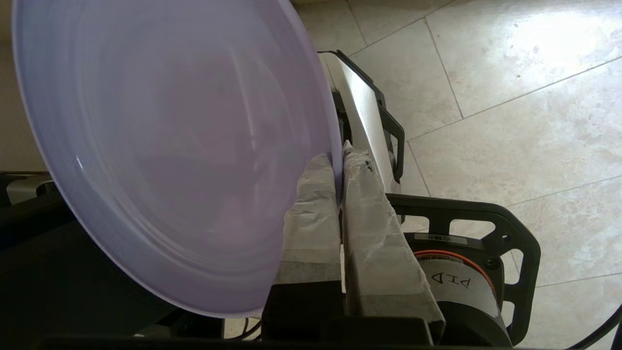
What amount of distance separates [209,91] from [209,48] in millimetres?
24

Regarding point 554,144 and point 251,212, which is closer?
point 251,212

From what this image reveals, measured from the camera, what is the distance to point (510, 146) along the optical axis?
0.96 metres

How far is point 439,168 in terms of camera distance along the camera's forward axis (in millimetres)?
1049

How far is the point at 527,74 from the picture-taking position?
875 millimetres

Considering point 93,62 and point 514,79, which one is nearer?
point 93,62

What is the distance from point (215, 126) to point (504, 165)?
1.04m

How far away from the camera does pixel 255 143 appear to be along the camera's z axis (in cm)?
17.9

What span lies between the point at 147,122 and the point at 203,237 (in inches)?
3.24

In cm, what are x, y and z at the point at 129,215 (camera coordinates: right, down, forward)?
(-12.2, 2.4, 20.6)

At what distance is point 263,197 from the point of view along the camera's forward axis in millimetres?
187

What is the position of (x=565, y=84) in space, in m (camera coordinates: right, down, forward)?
(0.699, -0.260, 0.858)

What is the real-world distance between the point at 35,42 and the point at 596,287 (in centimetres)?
146.6

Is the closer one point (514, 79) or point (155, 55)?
point (155, 55)

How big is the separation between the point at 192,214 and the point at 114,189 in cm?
5.2

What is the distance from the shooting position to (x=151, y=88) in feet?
0.62

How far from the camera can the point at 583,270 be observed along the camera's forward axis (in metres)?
1.03

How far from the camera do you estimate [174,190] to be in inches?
8.22

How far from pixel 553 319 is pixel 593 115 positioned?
73.9 centimetres

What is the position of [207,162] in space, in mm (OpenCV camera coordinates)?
(-66, -10, 198)

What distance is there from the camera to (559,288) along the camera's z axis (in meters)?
1.08
